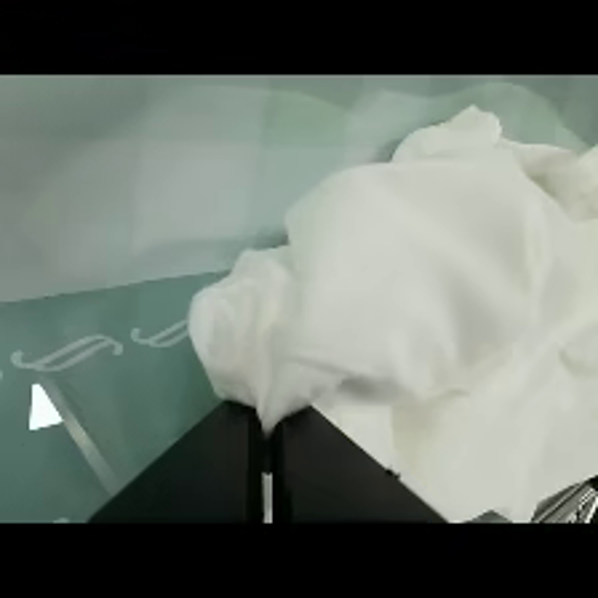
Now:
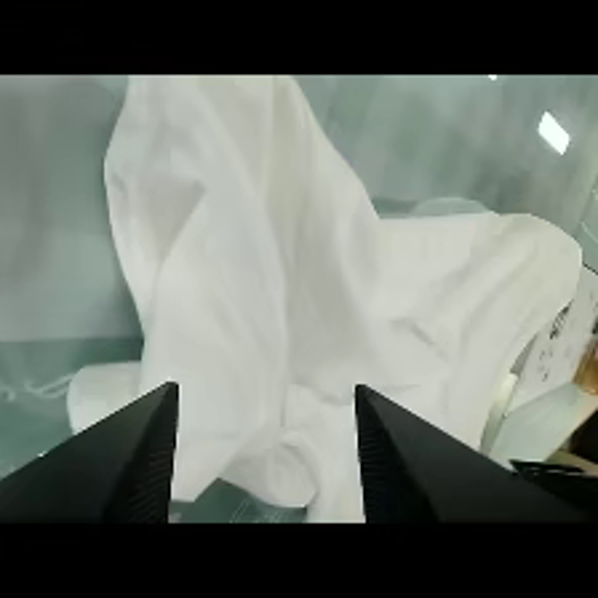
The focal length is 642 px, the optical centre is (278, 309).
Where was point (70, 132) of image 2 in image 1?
out of view
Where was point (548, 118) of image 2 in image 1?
out of view
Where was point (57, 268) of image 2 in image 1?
out of view
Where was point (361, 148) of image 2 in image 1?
out of view
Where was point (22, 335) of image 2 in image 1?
out of view
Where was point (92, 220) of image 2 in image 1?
out of view
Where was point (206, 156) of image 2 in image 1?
out of view
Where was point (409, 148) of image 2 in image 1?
out of view
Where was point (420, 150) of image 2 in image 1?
out of view
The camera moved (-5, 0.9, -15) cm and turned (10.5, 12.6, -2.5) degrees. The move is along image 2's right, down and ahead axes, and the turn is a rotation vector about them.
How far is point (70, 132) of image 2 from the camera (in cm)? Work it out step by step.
Same point in image 1: out of view, so can't triangulate
Estimated depth ≈ 22.1 cm
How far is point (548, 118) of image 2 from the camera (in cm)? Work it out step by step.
Same point in image 1: out of view, so can't triangulate
Estimated depth ≈ 62.7 cm
